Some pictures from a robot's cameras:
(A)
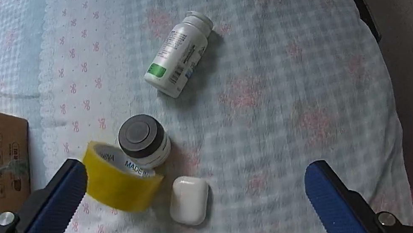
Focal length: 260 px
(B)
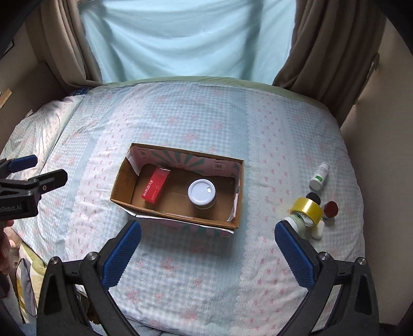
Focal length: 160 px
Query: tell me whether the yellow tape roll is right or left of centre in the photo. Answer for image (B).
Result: right
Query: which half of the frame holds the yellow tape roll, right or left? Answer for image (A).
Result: left
